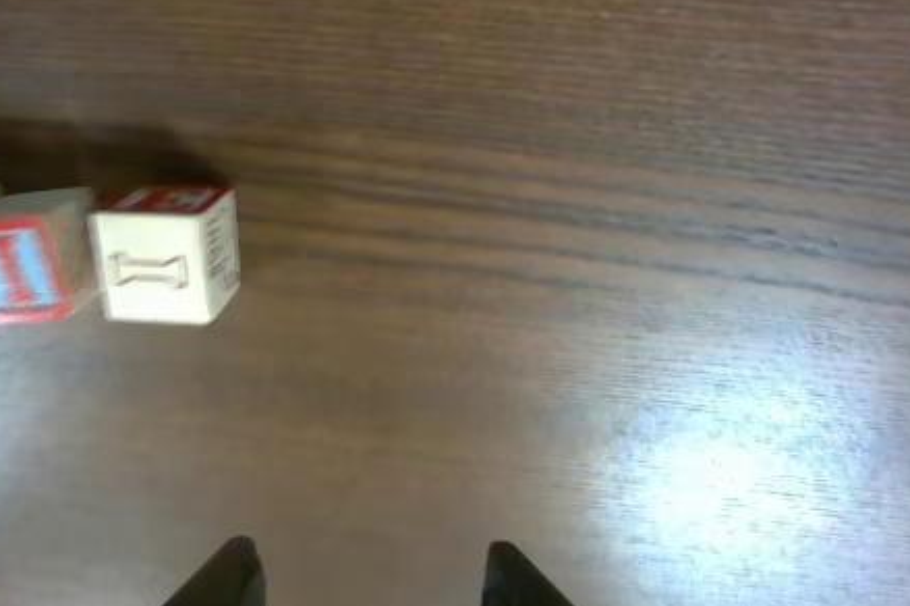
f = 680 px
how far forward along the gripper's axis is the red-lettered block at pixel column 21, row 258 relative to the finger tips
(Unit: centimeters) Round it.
The approach depth from the fingertips to the red-lettered block at pixel column 21, row 258 is about 10 centimeters.
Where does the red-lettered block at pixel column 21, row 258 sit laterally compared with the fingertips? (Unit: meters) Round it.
Seen from the wrist camera, the red-lettered block at pixel column 21, row 258 is offset from the fingertips by 0.09 meters left.
